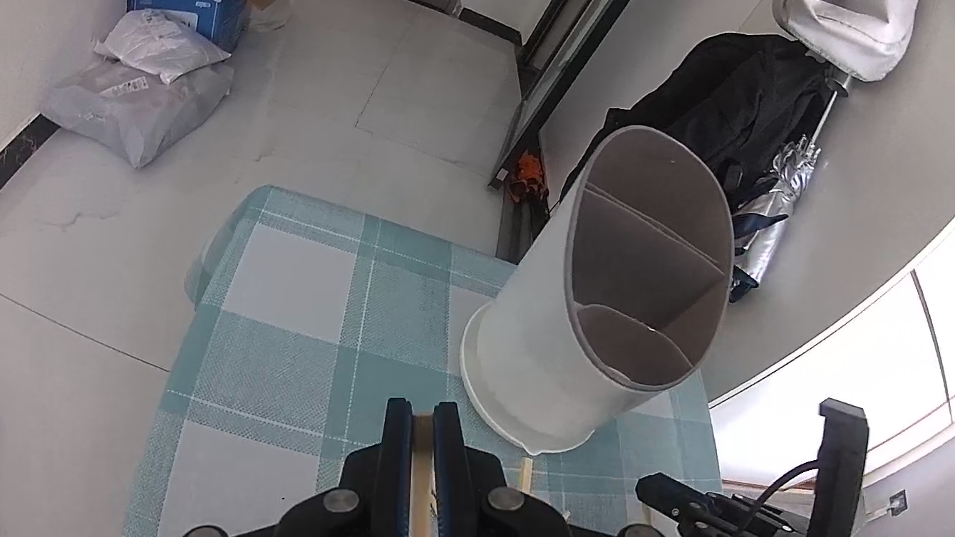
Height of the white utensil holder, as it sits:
0.17 m
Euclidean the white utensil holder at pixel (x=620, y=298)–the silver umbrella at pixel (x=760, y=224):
0.31 m
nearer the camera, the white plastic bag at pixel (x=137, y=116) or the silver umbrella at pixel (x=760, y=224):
The silver umbrella
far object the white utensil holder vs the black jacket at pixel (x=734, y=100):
The black jacket
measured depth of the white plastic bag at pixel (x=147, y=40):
0.75 m
